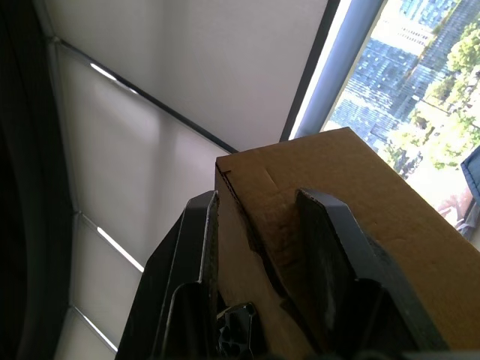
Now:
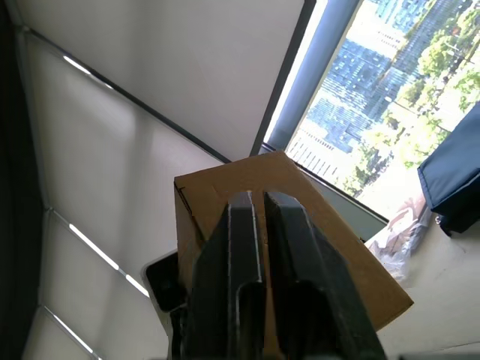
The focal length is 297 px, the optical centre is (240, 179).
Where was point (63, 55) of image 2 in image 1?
[90, 62]
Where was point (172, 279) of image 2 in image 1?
hidden
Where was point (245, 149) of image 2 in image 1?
hidden
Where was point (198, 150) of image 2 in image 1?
[221, 152]
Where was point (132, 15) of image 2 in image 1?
[156, 20]
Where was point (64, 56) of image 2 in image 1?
[91, 64]
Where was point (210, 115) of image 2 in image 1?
[233, 117]
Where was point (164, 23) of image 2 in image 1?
[187, 26]
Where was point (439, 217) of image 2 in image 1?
out of view
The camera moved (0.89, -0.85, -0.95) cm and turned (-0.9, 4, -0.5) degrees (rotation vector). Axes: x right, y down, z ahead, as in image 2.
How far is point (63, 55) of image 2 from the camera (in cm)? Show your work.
In image 1: (90, 62)
Lens distortion: small
With the camera's turn undone = (90, 62) rotated by (0.9, -4, 0.5) degrees = (63, 50)
Disparity in y = 50 - 55 = -5 px, too small to triangulate
Depth: about 105.4 cm
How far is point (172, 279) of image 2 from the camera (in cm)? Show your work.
In image 1: hidden, so can't triangulate
Depth: about 23.2 cm
